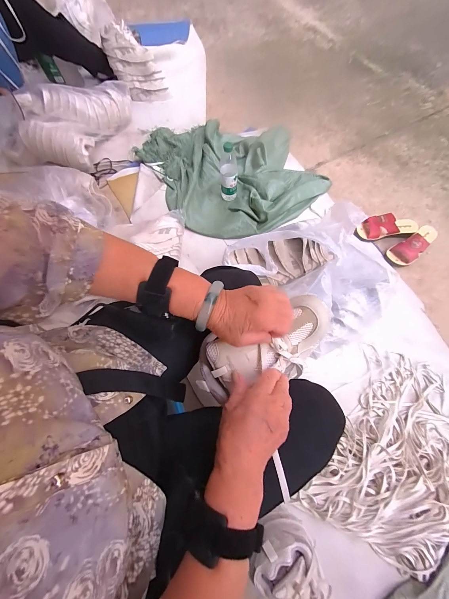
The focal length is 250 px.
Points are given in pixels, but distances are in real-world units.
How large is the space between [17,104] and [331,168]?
1364 mm

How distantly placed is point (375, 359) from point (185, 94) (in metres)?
1.46

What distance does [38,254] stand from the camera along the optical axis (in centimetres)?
23.4

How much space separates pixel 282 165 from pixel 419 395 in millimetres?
970

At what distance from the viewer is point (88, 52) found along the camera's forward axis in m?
1.18

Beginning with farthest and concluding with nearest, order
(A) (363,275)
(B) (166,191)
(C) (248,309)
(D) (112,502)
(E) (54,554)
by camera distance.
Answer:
(B) (166,191) → (A) (363,275) → (C) (248,309) → (D) (112,502) → (E) (54,554)

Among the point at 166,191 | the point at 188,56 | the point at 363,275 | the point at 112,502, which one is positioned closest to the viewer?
the point at 112,502

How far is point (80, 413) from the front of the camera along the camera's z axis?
21.4 cm

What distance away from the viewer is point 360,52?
4.678 feet

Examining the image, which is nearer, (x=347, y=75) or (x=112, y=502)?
(x=112, y=502)

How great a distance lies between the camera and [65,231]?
238 mm

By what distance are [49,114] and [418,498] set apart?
1.74 m

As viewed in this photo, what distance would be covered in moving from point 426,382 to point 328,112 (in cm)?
130.5

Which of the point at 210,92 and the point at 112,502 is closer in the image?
the point at 112,502

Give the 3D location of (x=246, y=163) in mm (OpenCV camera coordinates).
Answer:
(95, -576, 1055)

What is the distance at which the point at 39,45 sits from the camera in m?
1.09

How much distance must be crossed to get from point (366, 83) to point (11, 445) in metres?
1.97

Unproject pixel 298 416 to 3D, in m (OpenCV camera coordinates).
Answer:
(0.111, 0.177, 0.375)

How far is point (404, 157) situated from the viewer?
1.15 meters

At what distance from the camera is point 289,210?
970 mm

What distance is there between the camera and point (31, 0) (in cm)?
100.4

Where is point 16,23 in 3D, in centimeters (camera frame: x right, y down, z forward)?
(-84.1, -111.3, 100.7)

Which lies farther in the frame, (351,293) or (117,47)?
(117,47)
